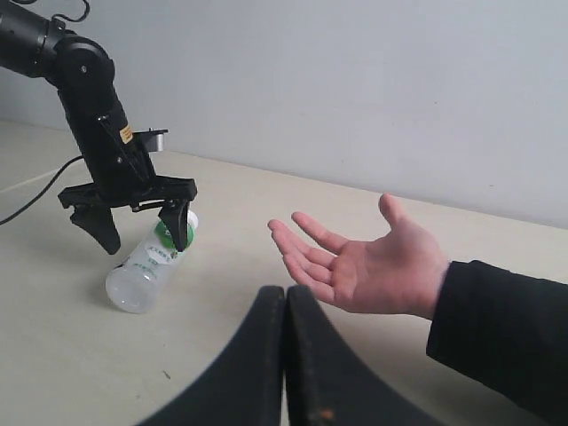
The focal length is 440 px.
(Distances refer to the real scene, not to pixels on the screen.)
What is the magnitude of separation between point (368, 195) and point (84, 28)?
75.1 centimetres

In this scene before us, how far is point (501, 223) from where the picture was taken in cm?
67.1

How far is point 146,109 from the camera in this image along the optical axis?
3.377ft

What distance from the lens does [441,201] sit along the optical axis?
752mm

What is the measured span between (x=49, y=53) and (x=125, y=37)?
0.62m

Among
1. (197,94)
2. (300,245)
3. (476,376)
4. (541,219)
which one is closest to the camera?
(476,376)

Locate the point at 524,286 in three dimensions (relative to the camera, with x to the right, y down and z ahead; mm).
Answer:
(166, 62, 304)

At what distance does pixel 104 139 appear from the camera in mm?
436

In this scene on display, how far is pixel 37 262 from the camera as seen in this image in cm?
64.0

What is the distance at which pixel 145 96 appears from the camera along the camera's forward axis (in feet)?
3.31

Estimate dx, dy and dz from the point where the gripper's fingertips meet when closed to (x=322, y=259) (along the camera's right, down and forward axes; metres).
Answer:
(0.035, 0.025, 0.285)

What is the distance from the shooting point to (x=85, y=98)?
1.353ft

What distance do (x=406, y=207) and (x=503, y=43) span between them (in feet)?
0.91

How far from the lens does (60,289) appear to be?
22.67 inches

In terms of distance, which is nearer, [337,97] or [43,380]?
[43,380]

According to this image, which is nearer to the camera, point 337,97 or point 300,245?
point 300,245

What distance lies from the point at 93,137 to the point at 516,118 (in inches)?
22.11

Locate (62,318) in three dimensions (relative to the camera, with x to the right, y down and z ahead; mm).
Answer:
(-263, 146, 527)

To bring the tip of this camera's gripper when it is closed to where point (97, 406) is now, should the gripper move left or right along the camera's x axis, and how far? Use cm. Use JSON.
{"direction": "left", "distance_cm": 17.5}

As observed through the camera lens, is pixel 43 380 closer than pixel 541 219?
Yes

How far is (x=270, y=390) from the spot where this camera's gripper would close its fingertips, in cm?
5.0

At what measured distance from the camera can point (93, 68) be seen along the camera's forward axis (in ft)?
1.33

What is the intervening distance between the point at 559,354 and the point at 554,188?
1.492 feet

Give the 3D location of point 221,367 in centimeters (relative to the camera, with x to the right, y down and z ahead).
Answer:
(-1.1, 3.0, 7.7)

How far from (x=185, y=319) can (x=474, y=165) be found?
1.623ft

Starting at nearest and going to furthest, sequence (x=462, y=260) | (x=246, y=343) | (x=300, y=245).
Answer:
(x=246, y=343) < (x=300, y=245) < (x=462, y=260)

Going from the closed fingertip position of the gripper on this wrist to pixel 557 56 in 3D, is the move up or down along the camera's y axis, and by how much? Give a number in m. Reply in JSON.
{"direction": "up", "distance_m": 0.216}
